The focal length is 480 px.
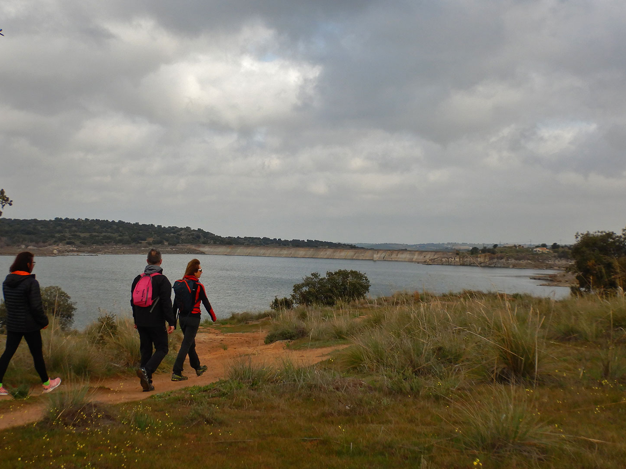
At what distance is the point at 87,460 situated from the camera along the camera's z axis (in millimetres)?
4022

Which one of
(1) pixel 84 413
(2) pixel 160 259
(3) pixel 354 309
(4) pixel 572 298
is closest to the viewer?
(1) pixel 84 413

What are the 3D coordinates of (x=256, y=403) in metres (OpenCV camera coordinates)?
(-0.74, 2.20, 6.18)

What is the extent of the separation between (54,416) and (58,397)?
222 mm

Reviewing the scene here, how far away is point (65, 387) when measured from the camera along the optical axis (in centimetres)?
628

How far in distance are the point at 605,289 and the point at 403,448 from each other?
17.9m

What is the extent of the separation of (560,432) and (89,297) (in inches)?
1441

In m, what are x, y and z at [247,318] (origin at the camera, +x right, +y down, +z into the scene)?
(-3.40, 4.29, 24.32)

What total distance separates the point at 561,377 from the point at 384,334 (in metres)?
3.10

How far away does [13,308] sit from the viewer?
21.1 ft

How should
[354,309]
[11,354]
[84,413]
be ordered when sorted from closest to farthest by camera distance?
[84,413] → [11,354] → [354,309]

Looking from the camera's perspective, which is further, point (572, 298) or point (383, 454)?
point (572, 298)

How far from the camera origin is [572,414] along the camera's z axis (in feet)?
17.9

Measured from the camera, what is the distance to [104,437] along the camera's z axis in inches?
183

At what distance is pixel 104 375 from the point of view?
28.5ft

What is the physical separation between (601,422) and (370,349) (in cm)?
365

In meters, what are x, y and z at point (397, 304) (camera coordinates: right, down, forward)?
(2.85, 2.37, 16.53)

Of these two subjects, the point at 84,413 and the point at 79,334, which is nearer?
the point at 84,413

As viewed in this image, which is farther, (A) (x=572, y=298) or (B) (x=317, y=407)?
(A) (x=572, y=298)

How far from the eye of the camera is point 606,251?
23.6 m

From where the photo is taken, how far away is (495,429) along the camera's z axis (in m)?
4.35

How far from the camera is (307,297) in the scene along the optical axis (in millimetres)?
26673

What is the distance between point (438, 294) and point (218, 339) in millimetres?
8859
